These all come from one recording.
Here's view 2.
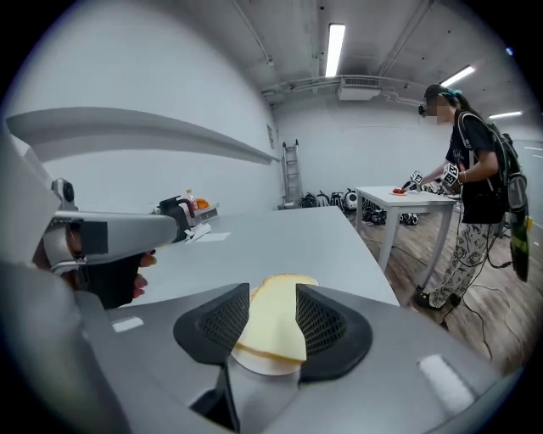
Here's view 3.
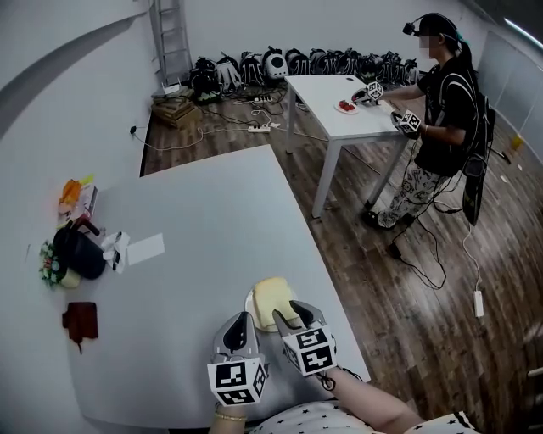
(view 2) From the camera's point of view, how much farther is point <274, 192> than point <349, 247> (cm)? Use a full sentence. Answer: From the viewpoint, point <274, 192> is farther than point <349, 247> by approximately 248 centimeters.
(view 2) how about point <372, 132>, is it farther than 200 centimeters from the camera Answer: yep
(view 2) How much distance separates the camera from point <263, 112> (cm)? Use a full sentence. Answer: Seen from the camera, point <263, 112> lies at a depth of 214 centimeters.
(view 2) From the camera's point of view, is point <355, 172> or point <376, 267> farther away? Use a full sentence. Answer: Seen from the camera, of point <376, 267> and point <355, 172> the further one is point <355, 172>.
